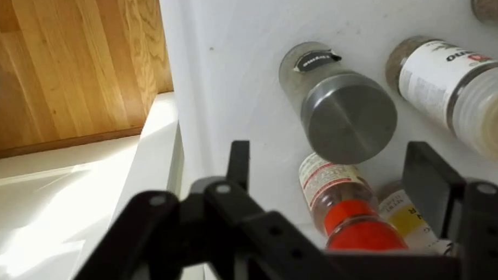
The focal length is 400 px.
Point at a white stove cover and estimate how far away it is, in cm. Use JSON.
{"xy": [229, 87], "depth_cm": 27.7}
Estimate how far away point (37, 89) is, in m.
1.228
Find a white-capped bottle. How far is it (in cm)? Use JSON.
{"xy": [473, 92], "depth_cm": 19.6}
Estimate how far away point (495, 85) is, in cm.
18.7
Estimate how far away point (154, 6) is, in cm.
115.5
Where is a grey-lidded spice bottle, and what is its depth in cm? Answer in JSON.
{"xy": [334, 102], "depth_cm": 19.1}
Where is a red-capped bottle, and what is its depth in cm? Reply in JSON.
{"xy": [365, 224], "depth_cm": 22.5}
